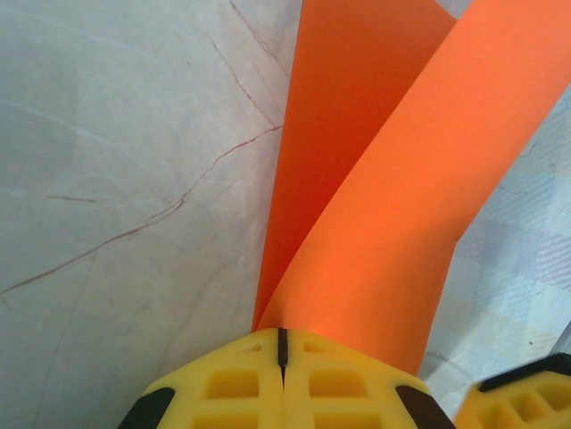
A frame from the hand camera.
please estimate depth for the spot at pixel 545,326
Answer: Roughly 33 centimeters.
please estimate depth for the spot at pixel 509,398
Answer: Roughly 13 centimeters.
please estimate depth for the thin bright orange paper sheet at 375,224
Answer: Roughly 11 centimeters.
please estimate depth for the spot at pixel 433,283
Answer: Roughly 15 centimeters.
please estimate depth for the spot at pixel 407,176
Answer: Roughly 12 centimeters.
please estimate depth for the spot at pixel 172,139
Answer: Roughly 6 centimeters.
